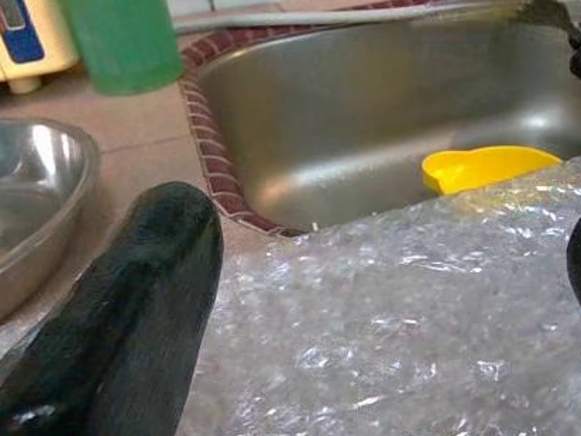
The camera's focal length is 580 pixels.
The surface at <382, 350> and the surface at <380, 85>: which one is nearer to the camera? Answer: The surface at <382, 350>.
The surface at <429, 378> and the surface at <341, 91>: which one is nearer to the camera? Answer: The surface at <429, 378>.
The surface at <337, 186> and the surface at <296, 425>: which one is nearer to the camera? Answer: The surface at <296, 425>.
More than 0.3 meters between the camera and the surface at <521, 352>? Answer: No.
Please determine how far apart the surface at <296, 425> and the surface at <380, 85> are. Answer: 0.430 meters.
